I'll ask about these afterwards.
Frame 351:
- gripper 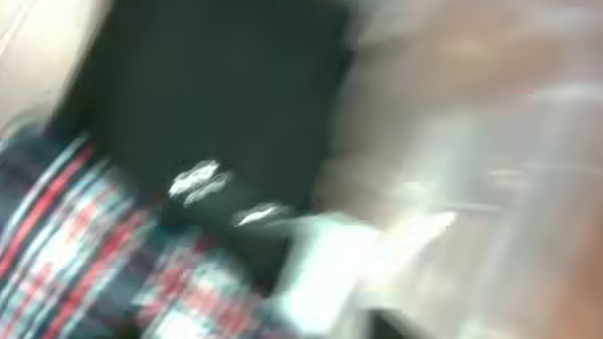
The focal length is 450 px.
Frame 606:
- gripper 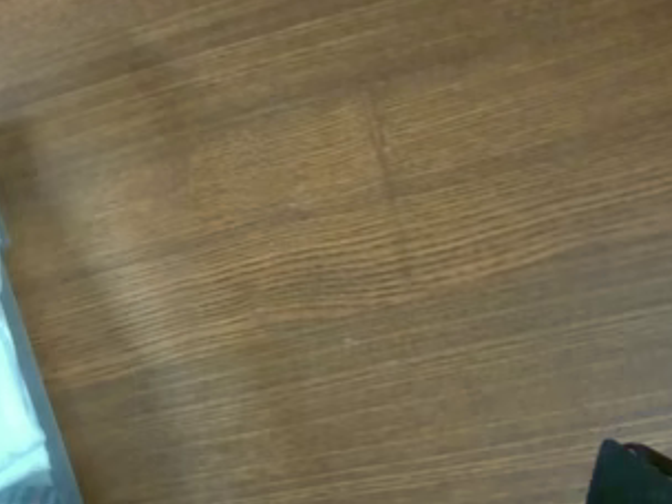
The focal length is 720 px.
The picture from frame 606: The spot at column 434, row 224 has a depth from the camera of 34 cm.
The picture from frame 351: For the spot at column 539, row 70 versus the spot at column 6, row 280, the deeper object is the spot at column 539, row 70.
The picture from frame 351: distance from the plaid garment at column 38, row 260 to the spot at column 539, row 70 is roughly 39 cm
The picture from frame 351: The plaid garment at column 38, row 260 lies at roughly 23 cm from the camera.
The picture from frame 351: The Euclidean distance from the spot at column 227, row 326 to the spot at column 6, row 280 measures 13 cm.
